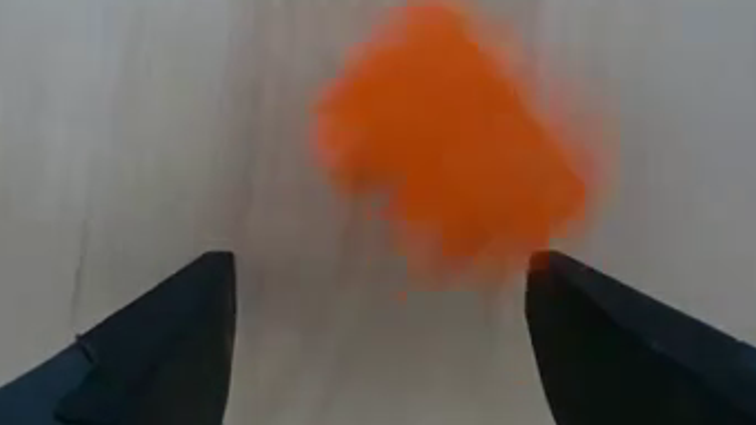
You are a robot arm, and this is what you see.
Figure out whether the small orange block at (452, 159) lies left or right of the hand. Tell me briefly.
My answer: right.
How far is the small orange block at (452, 159) from me, looking through this camera? Roughly is fine. Tell me briefly.
Depth: 5 inches.
